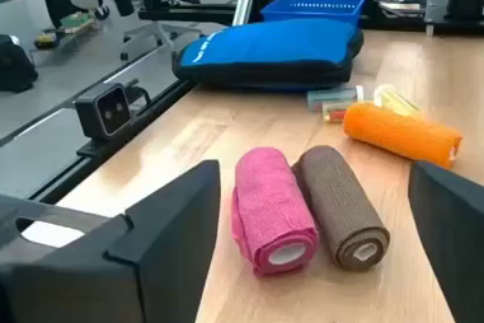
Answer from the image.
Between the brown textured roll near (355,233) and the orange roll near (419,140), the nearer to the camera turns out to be the brown textured roll.
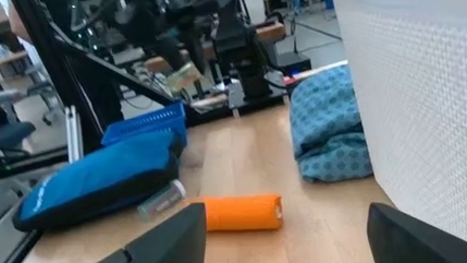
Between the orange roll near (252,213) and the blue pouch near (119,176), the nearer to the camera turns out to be the orange roll.
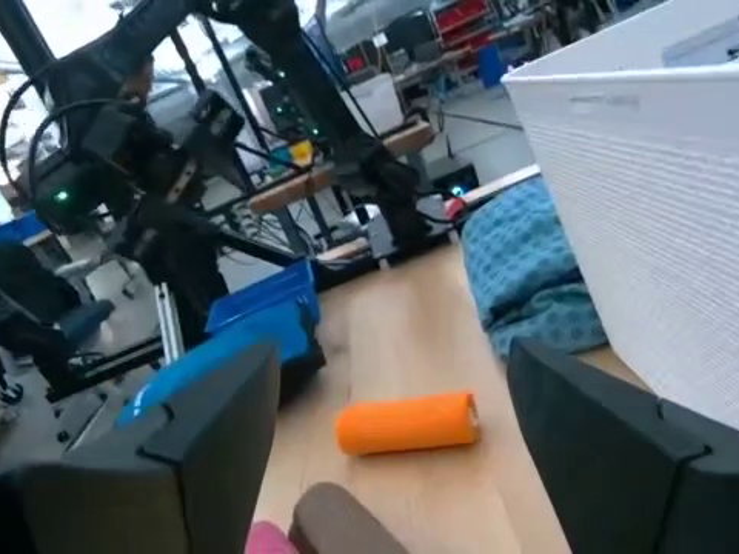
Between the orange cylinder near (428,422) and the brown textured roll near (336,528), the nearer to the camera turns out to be the brown textured roll.
